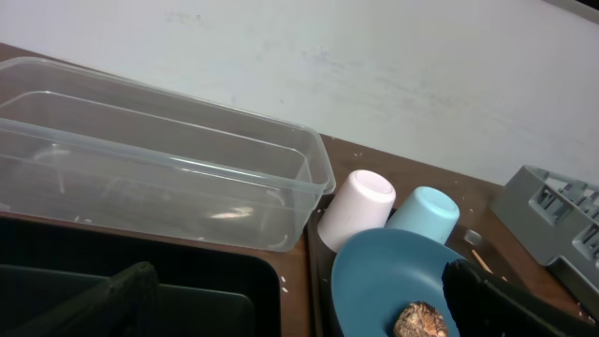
1. Report the distance the big blue plate seen at column 389, row 261 lies ahead of the fingertips along the gripper's heading. In centimetres, please.
19.1 centimeters
2. In which lateral direction, left or right, does the big blue plate seen at column 389, row 261 sit relative to the gripper?
Right
3. With 52 centimeters more along my pointing direction, would I still be short of the light-blue cup seen at column 427, row 214?
Nope
4. What's the left-right separation from the fingertips to the light-blue cup seen at column 427, row 214, in centimetres?
14.2 centimeters right
